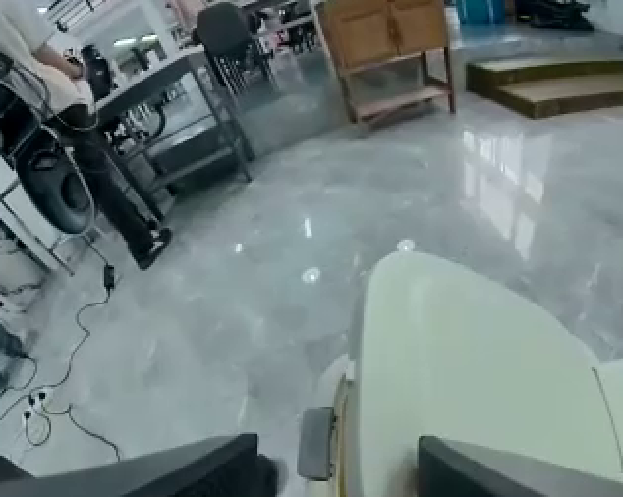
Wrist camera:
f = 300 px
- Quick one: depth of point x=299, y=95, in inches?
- Looks like 73.6 in.
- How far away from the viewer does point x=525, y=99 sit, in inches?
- Depth: 52.2 in.
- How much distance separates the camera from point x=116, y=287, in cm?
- I'd estimate 146.2 cm.
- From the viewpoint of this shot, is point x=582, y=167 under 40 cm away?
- No.
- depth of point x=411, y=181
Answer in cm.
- Roughly 120.6 cm.
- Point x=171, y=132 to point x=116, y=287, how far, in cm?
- Best guess: 91.3 cm.
